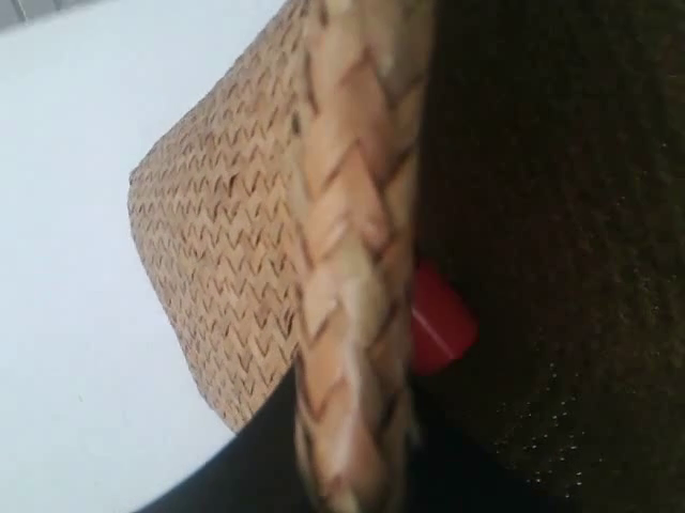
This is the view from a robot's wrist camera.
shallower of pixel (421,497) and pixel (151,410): Pixel (421,497).
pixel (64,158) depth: 449 millimeters.
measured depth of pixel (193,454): 361 millimeters.
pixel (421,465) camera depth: 68 millimeters.
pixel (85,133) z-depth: 463 millimeters.
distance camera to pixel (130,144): 466 millimeters.
